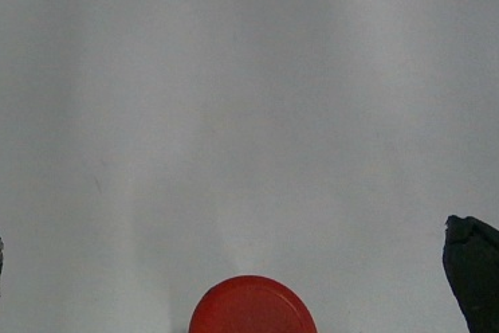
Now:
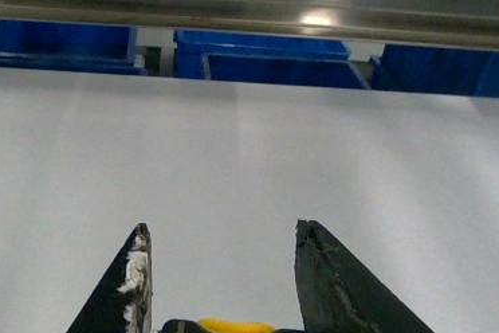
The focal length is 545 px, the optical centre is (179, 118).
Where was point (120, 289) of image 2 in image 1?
on the gripper
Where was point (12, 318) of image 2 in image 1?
out of view
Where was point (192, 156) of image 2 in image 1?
out of view
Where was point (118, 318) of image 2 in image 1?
on the gripper
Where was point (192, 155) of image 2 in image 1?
out of view
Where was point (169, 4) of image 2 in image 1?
out of view
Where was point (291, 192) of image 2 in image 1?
[37, 28]
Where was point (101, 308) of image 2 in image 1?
on the gripper
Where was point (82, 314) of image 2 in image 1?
on the gripper
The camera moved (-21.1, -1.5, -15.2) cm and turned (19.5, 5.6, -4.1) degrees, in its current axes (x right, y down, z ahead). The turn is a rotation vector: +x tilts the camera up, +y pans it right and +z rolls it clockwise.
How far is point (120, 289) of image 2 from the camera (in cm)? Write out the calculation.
Same point in image 1: it moves with the camera, so can't triangulate
Depth by eye ~ 7.8 cm
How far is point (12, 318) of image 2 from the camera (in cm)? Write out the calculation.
Same point in image 1: out of view, so can't triangulate
Depth by eye ~ 35.9 cm
